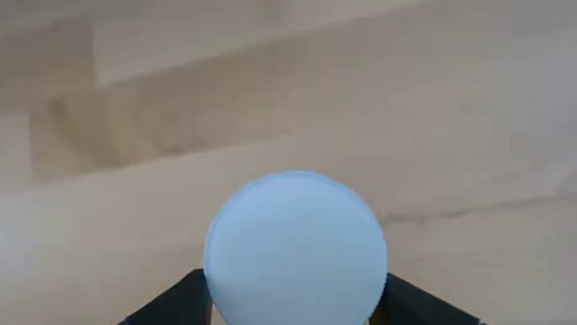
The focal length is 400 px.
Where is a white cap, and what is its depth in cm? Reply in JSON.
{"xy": [296, 245], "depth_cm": 9.4}
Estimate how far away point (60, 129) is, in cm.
22.6
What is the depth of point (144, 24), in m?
0.213
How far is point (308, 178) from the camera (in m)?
0.097
